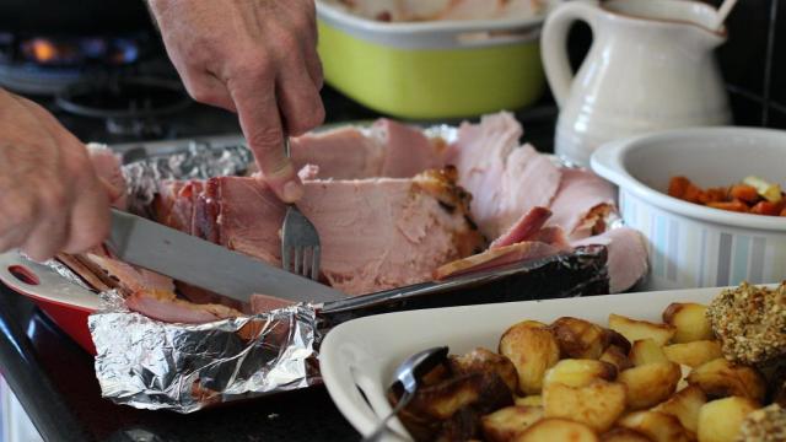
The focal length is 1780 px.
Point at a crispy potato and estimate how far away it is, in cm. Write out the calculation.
Pixel: (461, 395)
Edge pixels: (407, 405), (509, 388)
Apparent span = √((509 − 407)² + (405 − 388)²) = 103 px
True span ≈ 5.5 cm
Depth = focal length × true span ÷ apparent span = 1780 × 5.5 ÷ 103 = 95.0 cm
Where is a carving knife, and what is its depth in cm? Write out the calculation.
Pixel: (208, 263)
Edge pixels: (109, 233), (343, 297)
Apparent span = √((343 − 109)² + (297 − 233)²) = 243 px
True span ≈ 15.2 cm
Depth = focal length × true span ÷ apparent span = 1780 × 15.2 ÷ 243 = 111.3 cm
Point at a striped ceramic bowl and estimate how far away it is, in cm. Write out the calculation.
Pixel: (693, 224)
Edge pixels: (619, 140), (784, 278)
Apparent span = √((784 − 619)² + (278 − 140)²) = 215 px
True span ≈ 14.3 cm
Depth = focal length × true span ÷ apparent span = 1780 × 14.3 ÷ 215 = 118.4 cm
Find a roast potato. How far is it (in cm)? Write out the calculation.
Pixel: (586, 403)
Edge pixels: (543, 399), (624, 405)
Apparent span = √((624 − 543)² + (405 − 399)²) = 81 px
True span ≈ 4.2 cm
Depth = focal length × true span ÷ apparent span = 1780 × 4.2 ÷ 81 = 92.3 cm
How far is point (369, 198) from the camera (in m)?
1.247
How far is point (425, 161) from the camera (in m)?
1.365
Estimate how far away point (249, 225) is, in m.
1.202
